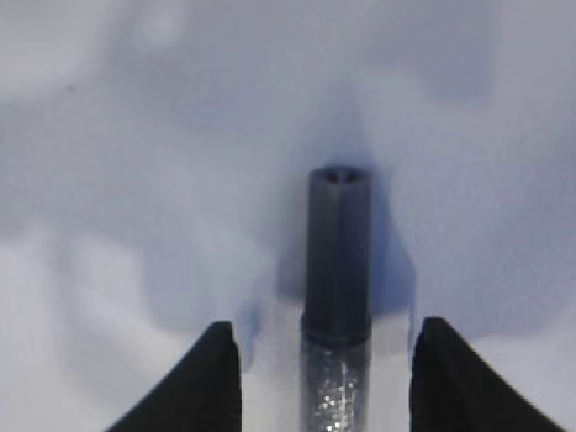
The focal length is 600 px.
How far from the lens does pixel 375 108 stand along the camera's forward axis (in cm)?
10.8

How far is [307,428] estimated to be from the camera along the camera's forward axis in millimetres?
122

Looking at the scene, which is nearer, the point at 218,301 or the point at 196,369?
the point at 196,369

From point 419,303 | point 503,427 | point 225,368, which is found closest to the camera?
point 503,427

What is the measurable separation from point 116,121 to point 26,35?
0.067ft

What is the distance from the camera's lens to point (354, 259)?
4.24 inches

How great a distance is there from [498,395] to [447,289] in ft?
0.115

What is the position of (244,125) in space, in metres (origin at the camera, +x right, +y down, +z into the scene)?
(-0.008, -0.017, 0.111)

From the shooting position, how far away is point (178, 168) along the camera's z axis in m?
0.115

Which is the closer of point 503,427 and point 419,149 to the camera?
point 503,427

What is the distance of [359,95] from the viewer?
0.353ft

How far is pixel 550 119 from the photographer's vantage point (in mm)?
106

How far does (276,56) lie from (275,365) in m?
0.064

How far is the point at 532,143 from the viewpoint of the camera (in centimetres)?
10.8

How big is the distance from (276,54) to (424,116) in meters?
0.029

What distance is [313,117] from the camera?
11.0 cm

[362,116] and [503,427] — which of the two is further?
[362,116]

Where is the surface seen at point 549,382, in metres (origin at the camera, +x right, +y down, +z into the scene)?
(0.055, 0.035, 0.125)

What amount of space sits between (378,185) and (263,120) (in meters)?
0.025

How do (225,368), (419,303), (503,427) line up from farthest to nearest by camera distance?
(419,303), (225,368), (503,427)

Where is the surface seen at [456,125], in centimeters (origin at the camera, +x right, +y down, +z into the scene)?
(3.1, -1.6, 10.8)

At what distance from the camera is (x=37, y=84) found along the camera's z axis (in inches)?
4.42

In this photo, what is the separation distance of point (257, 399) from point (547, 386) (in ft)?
0.203
